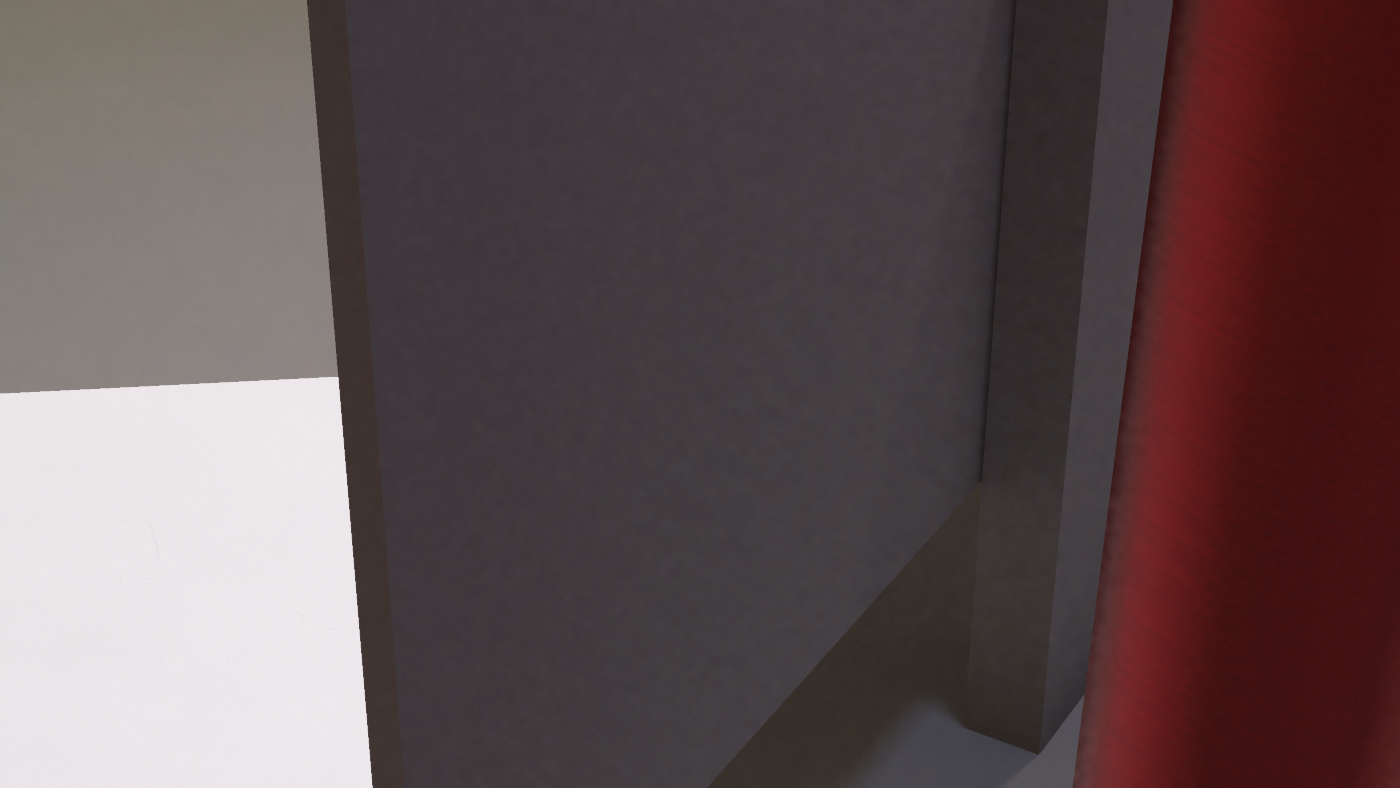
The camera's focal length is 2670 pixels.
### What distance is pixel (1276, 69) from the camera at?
10.6 inches.

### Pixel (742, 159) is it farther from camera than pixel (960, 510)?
No.

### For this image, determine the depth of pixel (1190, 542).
12.0 inches.

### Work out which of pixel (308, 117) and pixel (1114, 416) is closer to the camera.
Pixel (1114, 416).

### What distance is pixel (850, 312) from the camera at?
25.7 inches.

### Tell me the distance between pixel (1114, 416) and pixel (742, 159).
9.2 inches.

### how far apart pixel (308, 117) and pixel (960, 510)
80.0 inches.

